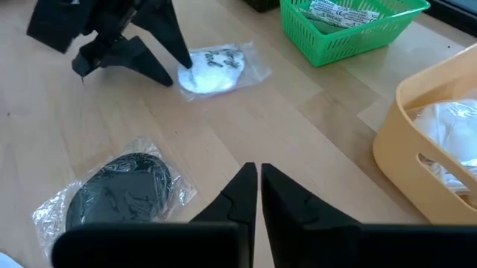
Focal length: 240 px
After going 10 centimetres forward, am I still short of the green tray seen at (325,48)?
yes

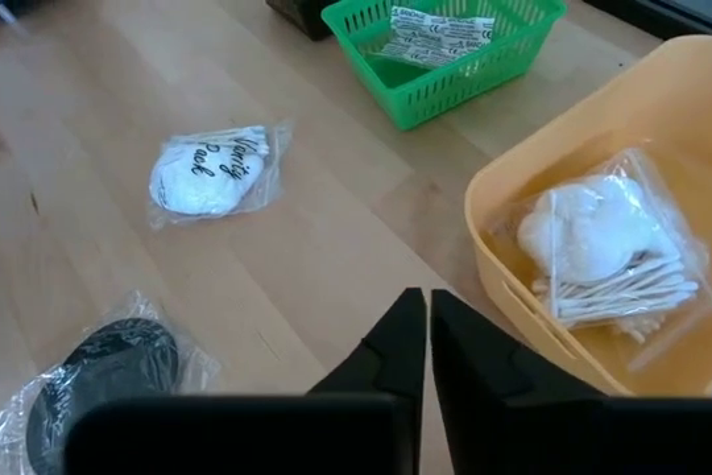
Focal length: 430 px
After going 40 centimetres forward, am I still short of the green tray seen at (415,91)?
no

